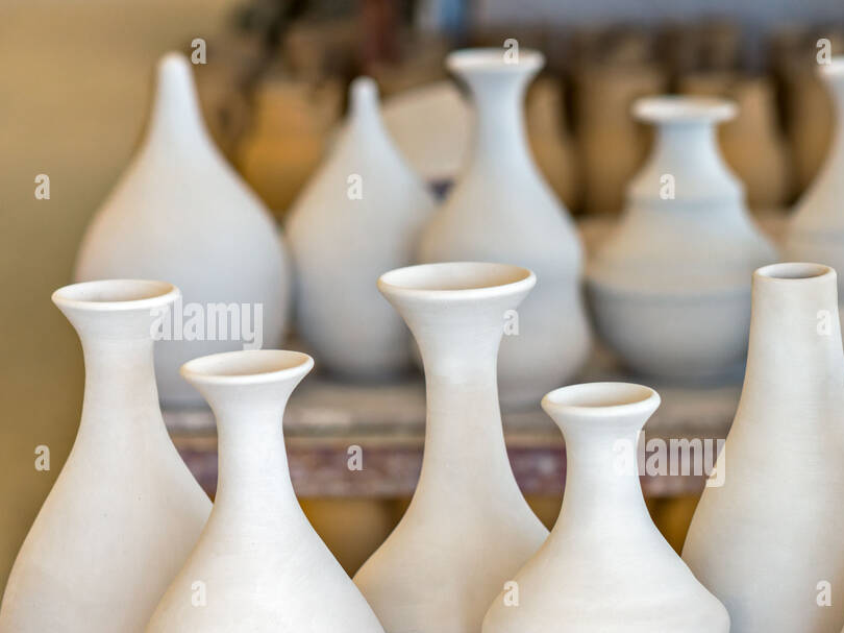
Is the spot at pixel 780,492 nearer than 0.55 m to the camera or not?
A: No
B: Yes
A
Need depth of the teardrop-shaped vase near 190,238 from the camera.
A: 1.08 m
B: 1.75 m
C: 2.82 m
B
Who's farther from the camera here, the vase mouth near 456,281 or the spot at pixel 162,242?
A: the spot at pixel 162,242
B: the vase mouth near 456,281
A
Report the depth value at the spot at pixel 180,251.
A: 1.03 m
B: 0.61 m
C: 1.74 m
C
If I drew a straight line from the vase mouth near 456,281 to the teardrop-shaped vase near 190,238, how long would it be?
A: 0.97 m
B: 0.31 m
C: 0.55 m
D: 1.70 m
C
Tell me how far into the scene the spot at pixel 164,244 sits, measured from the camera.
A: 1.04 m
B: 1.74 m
B
